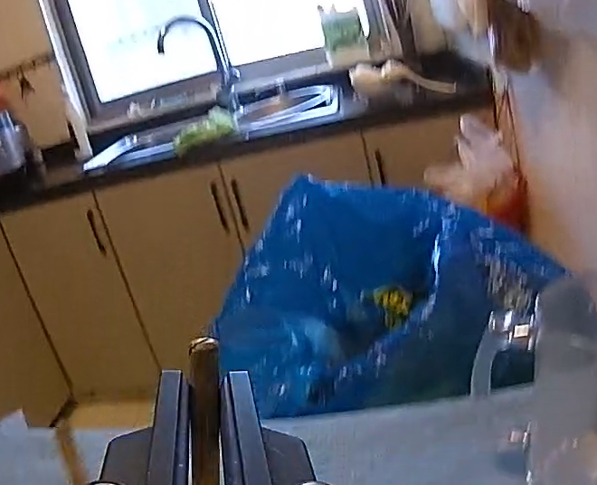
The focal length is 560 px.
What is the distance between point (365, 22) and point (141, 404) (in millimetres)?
1478

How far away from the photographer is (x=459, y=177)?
1119 millimetres

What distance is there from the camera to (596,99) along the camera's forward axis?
0.649 meters

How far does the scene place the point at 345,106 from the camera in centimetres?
140.4

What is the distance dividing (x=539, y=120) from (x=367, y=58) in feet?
3.162

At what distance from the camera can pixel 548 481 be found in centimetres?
34.0

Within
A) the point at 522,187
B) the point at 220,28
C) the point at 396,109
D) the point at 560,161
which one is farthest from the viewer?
the point at 220,28

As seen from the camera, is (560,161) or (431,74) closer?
(560,161)

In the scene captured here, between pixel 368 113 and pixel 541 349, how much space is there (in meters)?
1.058

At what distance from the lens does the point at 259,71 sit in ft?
6.164

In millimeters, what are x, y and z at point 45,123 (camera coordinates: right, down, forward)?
(-946, -458, 1917)

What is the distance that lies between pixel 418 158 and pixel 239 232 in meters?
0.495

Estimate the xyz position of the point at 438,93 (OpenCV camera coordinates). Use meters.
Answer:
(0.346, -0.353, 1.282)

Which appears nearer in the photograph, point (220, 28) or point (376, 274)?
point (376, 274)

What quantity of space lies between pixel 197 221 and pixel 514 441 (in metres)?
1.166

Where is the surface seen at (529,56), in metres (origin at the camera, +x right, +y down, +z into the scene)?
(0.398, -0.303, 0.840)

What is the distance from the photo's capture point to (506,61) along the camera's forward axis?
86.5 centimetres

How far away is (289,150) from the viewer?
134.5 cm

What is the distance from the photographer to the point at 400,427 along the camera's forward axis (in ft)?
1.487

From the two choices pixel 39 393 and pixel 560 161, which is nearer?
pixel 560 161

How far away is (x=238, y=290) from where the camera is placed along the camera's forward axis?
69.4cm

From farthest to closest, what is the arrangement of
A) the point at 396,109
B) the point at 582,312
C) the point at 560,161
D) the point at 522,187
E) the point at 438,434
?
the point at 396,109, the point at 522,187, the point at 560,161, the point at 438,434, the point at 582,312

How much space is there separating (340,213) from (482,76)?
793 millimetres
